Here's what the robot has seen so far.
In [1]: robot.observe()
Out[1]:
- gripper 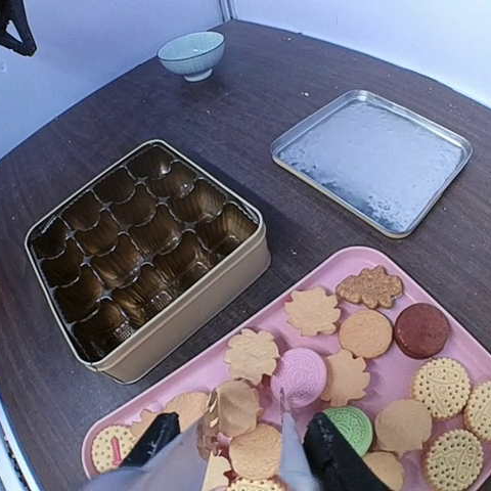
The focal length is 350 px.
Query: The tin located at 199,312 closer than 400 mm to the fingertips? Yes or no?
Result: yes
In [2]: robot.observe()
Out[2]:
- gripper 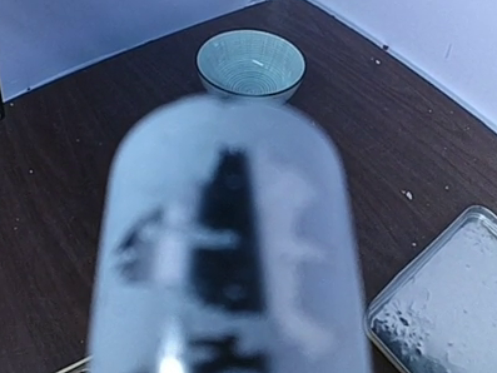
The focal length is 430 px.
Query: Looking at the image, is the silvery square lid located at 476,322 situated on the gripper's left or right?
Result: right
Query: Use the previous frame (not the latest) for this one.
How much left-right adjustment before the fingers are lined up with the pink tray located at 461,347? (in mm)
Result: 176 right
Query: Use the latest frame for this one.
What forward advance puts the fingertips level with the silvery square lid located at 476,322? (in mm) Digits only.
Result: 142
